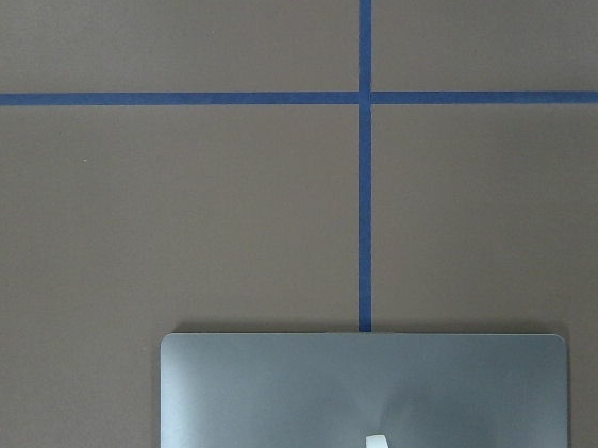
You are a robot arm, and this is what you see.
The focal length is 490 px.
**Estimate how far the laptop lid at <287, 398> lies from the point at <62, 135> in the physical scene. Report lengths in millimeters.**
around 265 millimeters

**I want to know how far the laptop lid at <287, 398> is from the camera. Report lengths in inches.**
around 14.3 inches

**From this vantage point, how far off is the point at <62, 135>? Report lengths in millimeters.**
around 388 millimeters

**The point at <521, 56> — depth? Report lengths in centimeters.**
around 37.3 centimeters

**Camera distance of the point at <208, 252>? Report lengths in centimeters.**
around 38.1 centimeters

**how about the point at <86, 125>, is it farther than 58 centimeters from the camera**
no

